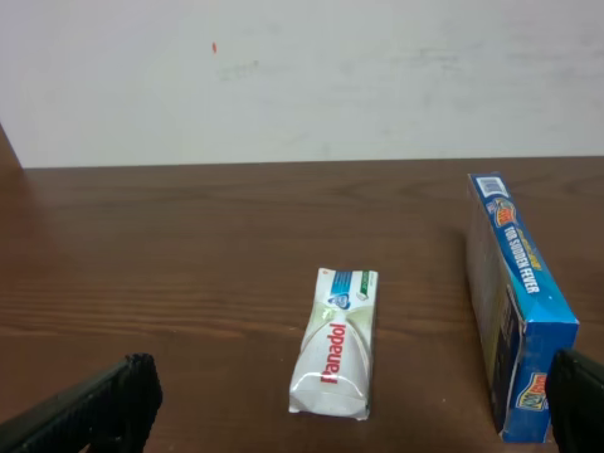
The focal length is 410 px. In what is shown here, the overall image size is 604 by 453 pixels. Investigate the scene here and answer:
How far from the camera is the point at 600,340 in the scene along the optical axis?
0.916 feet

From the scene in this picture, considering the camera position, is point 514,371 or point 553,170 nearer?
point 514,371

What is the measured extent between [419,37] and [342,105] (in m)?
0.13

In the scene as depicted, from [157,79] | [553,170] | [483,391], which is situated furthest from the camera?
[157,79]

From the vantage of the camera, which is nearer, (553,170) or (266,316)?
(266,316)

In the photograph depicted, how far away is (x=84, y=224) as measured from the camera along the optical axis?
524mm

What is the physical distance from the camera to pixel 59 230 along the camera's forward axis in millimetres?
518

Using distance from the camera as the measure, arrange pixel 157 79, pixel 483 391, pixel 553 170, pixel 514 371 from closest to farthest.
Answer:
1. pixel 514 371
2. pixel 483 391
3. pixel 553 170
4. pixel 157 79

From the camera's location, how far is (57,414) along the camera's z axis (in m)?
0.07

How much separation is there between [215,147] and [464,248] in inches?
16.13

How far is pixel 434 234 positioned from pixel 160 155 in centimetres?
45.5

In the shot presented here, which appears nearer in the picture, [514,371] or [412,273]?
[514,371]

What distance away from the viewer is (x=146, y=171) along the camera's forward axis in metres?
0.65

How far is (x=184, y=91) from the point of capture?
0.60 metres

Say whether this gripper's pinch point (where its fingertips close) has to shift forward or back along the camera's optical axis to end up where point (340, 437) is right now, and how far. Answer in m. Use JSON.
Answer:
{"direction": "forward", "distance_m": 0.155}

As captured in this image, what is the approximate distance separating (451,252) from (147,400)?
34.7 centimetres

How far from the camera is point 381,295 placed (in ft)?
1.16

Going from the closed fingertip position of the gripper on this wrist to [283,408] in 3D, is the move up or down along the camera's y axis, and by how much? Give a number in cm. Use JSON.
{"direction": "down", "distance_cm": 8.7}

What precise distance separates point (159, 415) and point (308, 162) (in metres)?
0.41

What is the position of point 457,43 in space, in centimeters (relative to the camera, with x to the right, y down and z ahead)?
(19.8, -23.4, 50.2)

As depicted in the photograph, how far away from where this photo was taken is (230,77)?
0.58 metres

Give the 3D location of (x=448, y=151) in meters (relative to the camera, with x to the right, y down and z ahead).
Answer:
(0.214, -0.109, 0.576)

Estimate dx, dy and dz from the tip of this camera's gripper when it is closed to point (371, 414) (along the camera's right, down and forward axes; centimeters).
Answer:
(3.7, 8.7, 16.4)

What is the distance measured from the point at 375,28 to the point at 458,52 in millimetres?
111

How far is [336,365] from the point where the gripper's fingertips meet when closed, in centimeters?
17.1

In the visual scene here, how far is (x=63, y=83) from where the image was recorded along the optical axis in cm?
63.1

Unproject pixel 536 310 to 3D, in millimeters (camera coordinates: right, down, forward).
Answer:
(113, 40, 186)
